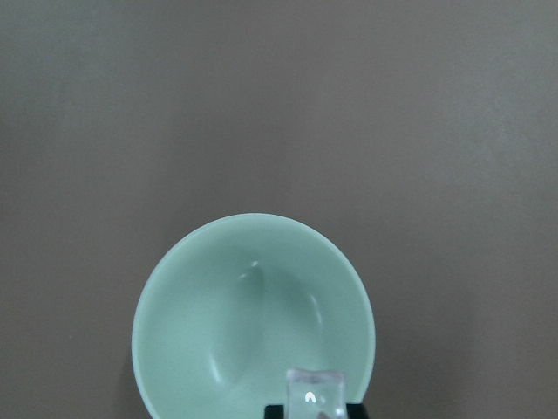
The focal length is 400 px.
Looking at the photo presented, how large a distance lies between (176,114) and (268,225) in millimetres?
154

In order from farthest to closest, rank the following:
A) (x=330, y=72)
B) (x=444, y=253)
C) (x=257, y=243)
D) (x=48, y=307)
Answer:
(x=330, y=72) → (x=48, y=307) → (x=444, y=253) → (x=257, y=243)

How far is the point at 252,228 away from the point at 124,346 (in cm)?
13.0

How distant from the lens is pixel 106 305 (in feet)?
0.95

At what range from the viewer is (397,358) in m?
0.26

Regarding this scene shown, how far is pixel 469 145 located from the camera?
0.974 ft

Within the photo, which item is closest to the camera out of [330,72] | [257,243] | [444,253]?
[257,243]

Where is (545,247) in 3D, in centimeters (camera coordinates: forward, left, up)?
(26.8, -17.7, -2.6)

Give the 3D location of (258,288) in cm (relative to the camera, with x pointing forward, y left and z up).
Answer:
(27.4, 1.5, -5.4)

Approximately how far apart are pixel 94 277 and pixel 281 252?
0.485 ft

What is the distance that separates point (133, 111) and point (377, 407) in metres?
0.29

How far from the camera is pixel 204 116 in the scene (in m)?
0.33

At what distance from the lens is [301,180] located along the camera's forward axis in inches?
11.95

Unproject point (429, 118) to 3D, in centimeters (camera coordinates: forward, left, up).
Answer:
(30.7, -11.4, 6.9)

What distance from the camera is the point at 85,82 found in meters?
0.36

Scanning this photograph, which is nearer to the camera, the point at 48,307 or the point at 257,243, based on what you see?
the point at 257,243

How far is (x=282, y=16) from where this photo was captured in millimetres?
355

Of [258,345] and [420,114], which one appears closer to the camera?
[258,345]

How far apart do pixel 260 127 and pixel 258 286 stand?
127 millimetres

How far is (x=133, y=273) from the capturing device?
29.6cm

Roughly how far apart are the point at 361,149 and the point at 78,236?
0.23m

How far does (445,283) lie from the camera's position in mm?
269
